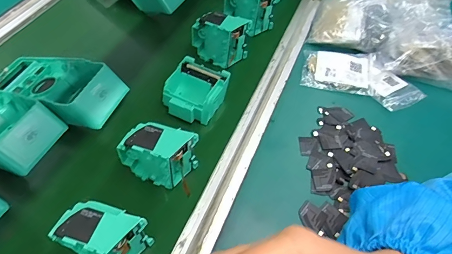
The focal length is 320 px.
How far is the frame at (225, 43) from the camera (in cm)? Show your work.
Opposite edges: (191, 28), (248, 28)
True size ≈ 8.9 cm
Apparent size = 248 − 191 = 57 px
Distance = focal length × true size / apparent size = 320 × 8.9 / 57 = 50.0 cm
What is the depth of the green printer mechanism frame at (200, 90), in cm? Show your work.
Opposite edges: (204, 65), (182, 120)
True size ≈ 8.2 cm
Apparent size = √((204 − 182)² + (120 − 65)²) = 59 px
Distance = focal length × true size / apparent size = 320 × 8.2 / 59 = 44.5 cm
